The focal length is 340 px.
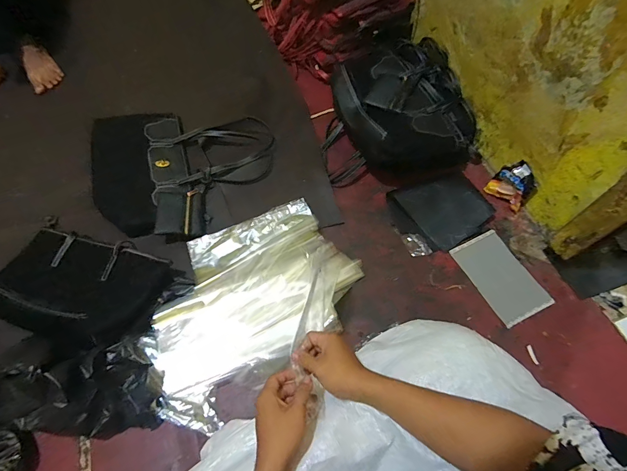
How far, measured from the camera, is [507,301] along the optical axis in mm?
765

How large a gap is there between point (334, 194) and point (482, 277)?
0.404m

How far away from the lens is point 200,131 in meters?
1.004

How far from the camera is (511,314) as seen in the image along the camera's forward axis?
756 millimetres

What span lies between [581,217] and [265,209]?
2.297 ft

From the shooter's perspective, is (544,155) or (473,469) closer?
(473,469)

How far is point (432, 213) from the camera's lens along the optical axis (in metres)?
0.859

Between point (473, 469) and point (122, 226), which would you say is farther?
point (122, 226)

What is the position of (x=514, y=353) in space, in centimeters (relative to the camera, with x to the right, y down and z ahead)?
(42.3, 24.9, 72.4)

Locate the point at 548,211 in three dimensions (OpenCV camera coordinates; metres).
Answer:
(0.565, -0.057, 0.825)

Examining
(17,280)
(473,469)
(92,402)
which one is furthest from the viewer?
(17,280)

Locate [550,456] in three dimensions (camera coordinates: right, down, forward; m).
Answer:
(0.231, 0.215, 0.335)

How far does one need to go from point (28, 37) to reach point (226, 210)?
1.142 meters

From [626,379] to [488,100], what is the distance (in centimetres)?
69.4

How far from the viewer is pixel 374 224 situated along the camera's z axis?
2.821 feet

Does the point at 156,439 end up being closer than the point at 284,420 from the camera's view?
No

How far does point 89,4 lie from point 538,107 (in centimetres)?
157.2

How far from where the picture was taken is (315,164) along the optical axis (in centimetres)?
93.3

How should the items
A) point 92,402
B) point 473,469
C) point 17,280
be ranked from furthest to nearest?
1. point 17,280
2. point 92,402
3. point 473,469

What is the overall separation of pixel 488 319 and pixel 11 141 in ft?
5.300

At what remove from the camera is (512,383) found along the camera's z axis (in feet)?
1.670

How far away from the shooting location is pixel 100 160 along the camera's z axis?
881mm

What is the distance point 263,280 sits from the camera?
0.748m
